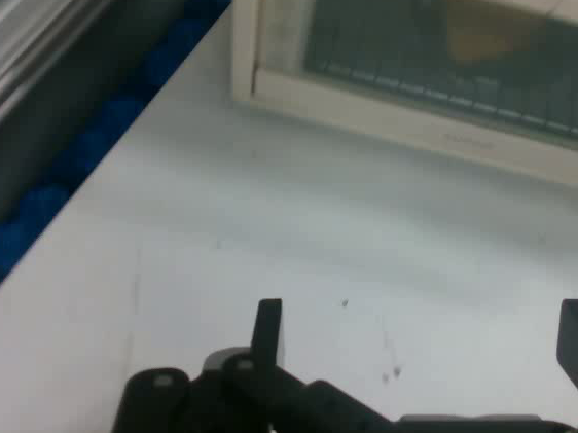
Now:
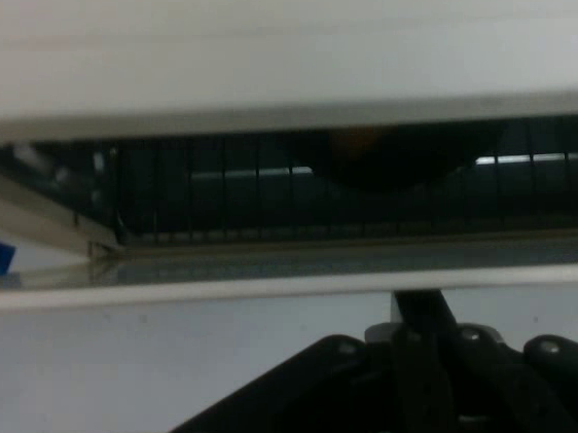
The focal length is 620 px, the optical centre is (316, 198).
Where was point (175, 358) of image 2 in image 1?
[279, 169]
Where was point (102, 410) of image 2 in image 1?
[216, 187]
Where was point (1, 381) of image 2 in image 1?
[143, 146]
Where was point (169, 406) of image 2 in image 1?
[267, 199]
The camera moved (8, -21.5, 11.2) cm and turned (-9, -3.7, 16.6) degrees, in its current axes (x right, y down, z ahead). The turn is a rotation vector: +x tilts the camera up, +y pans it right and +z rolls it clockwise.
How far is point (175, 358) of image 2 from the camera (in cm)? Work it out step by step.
Same point in image 1: (279, 169)
Lens distortion: small
With the camera's turn undone = (279, 169) rotated by (9, 3.7, -16.6) degrees = (297, 78)
Shift in y = 78 - 358 = -280 px
Pixels from centre = 78 - 198 = -120 px
Depth = (focal length · move down - pixels from centre · move ahead) / shift = (620 · (-21.5) - (-120) · 11.2) / (-280) = (-13330 - (-1344)) / (-280) = -11986 / (-280) = 42.8 cm
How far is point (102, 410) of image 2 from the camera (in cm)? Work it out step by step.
Same point in image 1: (216, 187)
Lens distortion: small
With the camera's turn undone = (216, 187) rotated by (9, 3.7, -16.6) degrees = (242, 114)
Shift in y = 114 - 410 = -296 px
Pixels from centre = 114 - 198 = -84 px
Depth = (focal length · move down - pixels from centre · move ahead) / shift = (620 · (-21.5) - (-84) · 11.2) / (-296) = (-13330 - (-940.8)) / (-296) = -12389.2 / (-296) = 41.9 cm
